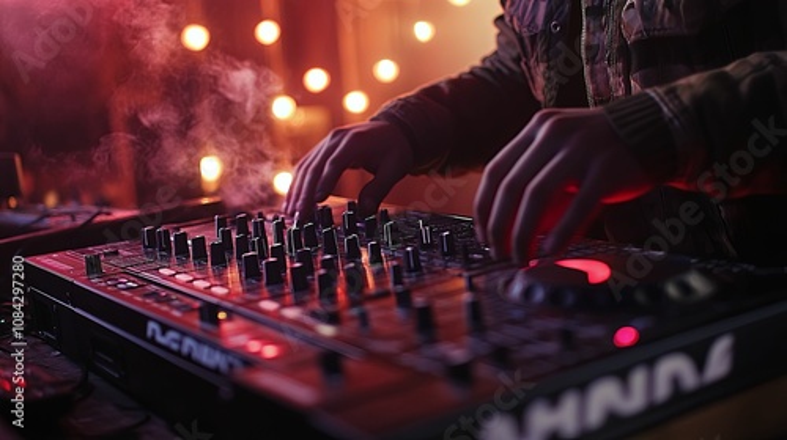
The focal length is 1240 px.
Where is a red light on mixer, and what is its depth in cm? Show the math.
Pixel: (589, 269)
Opposite edges: (556, 261), (609, 275)
Span in pixels = sqrt((609 - 556)**2 + (275 - 261)**2) = 55 px
Real span ~ 5.0 cm
Depth = focal length * real span / span in pixels = 1240 * 5.0 / 55 = 112.7 cm
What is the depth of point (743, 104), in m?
1.184
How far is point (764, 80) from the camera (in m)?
1.203
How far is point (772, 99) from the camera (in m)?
1.200
